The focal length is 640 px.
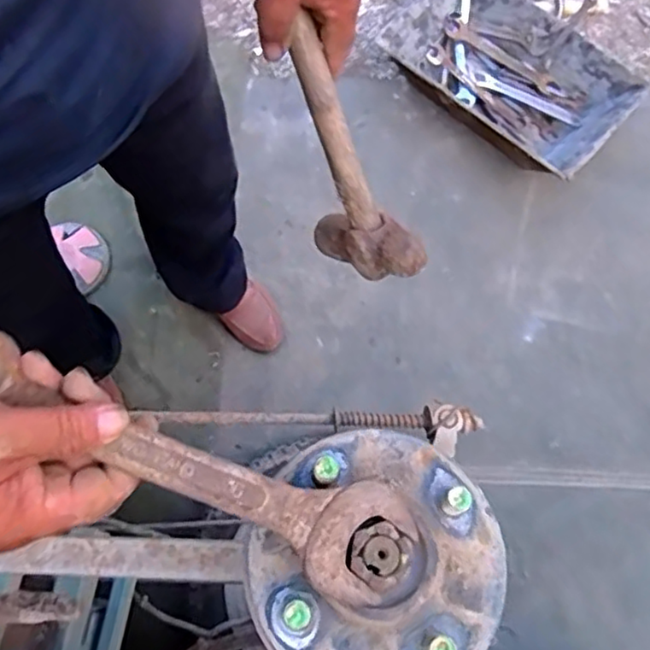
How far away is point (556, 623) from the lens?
1.09 m

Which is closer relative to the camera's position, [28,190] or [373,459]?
[373,459]

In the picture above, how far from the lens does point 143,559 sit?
432 mm

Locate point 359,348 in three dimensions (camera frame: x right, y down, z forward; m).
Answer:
(0.062, 0.042, 1.198)

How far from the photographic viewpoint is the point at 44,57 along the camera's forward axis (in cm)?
31.8

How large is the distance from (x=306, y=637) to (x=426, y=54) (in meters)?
1.24

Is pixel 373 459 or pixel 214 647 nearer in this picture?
pixel 373 459

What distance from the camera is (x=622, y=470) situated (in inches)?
44.81

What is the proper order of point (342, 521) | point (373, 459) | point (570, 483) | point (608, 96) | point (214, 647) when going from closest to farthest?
point (342, 521) < point (373, 459) < point (214, 647) < point (570, 483) < point (608, 96)

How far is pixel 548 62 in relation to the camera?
134.9 cm

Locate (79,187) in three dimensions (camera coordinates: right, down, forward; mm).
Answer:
(-480, -271, 1229)

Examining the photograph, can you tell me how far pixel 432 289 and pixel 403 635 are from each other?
0.96 metres

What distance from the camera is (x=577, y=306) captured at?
1.23 metres

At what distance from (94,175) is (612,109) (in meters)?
1.04

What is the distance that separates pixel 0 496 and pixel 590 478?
3.503 ft

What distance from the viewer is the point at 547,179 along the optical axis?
1.28 m

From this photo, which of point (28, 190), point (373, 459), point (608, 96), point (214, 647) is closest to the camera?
point (373, 459)

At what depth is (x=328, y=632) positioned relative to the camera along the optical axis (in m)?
0.33

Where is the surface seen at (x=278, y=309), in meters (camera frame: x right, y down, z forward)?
(-0.086, -0.031, 1.177)

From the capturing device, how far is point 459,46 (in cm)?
133.7

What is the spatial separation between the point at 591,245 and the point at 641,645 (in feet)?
2.31

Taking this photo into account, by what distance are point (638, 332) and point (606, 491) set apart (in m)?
0.30
